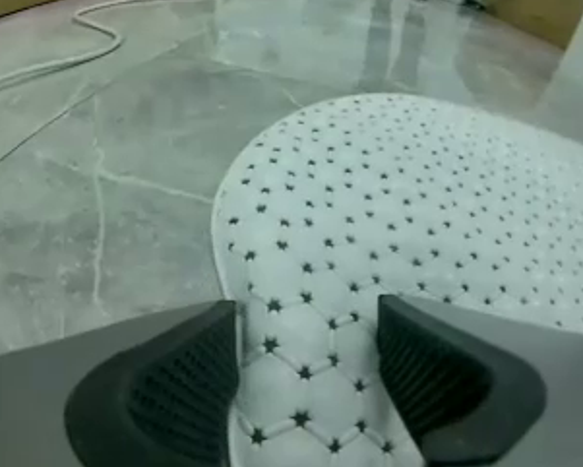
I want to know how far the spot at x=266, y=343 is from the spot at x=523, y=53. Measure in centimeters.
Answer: 108.2 centimeters.
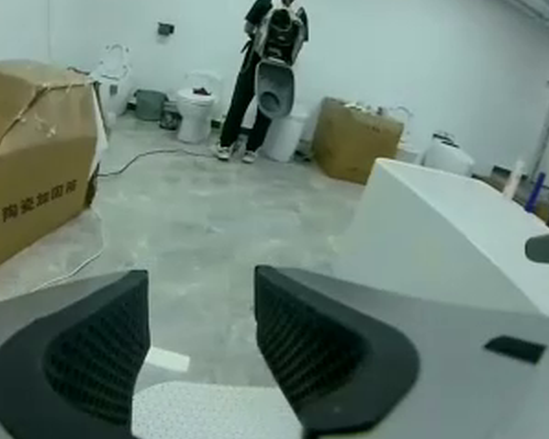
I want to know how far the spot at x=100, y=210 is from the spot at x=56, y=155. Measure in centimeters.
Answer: 47.2 centimeters.
